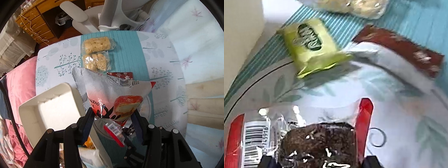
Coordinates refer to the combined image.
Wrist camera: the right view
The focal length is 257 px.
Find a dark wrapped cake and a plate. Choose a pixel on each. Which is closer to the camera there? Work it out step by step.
Dark wrapped cake: pixel (318, 155), depth ≈ 11.7 cm
Plate: pixel (444, 142), depth ≈ 18.0 cm
Compare the depths: 11.7 < 18.0
Closer: dark wrapped cake
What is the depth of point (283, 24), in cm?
26.7
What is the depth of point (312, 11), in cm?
27.7
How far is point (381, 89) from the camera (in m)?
0.21
